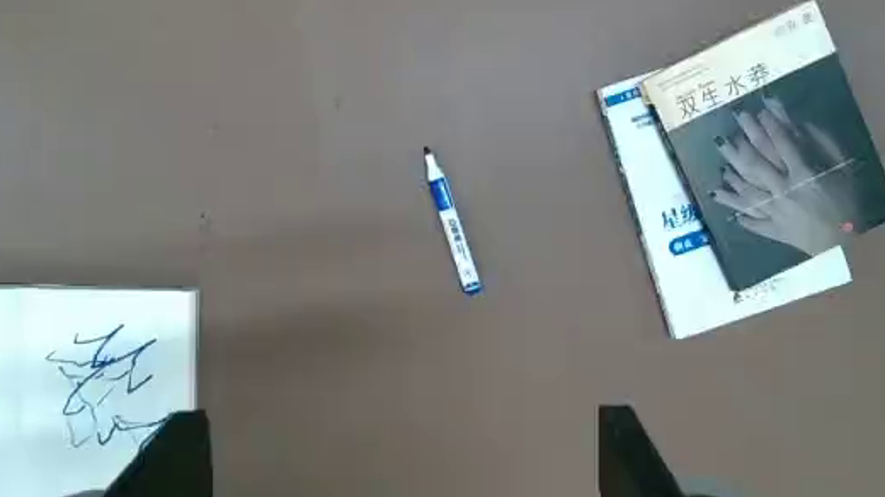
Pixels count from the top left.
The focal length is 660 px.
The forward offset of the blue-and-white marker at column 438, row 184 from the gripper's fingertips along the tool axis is 42.9 cm.
